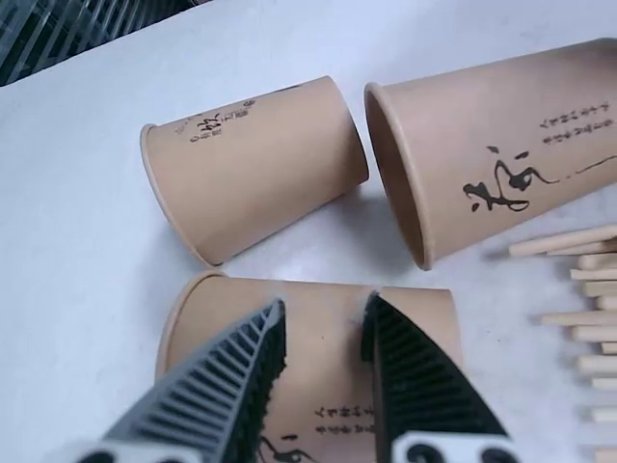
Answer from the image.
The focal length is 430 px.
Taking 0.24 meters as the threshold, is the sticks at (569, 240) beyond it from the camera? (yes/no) no
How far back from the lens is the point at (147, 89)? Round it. 32 centimeters from the camera.
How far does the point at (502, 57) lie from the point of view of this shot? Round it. The point at (502, 57) sits about 23 centimeters away.
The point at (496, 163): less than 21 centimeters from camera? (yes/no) yes
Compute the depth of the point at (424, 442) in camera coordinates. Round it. The depth is 8 centimeters.
